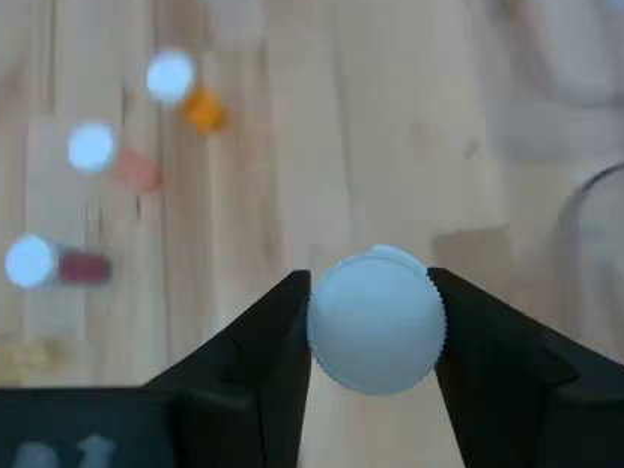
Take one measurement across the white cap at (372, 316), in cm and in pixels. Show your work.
True size: about 2.5 cm
Opposite edges: (347, 257), (404, 389)
Size in the image = sqrt((404 - 347)^2 + (389 - 257)^2) = 144 px
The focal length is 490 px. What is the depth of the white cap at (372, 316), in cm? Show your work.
Depth = focal length * true size / size in the image = 490 * 2.5 / 144 = 8.5 cm
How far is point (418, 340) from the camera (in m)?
0.09
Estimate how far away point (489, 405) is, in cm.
7.2
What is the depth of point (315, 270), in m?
0.29
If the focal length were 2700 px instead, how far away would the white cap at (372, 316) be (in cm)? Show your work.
Depth = focal length * true size / size in the image = 2700 * 2.5 / 144 = 46.9 cm
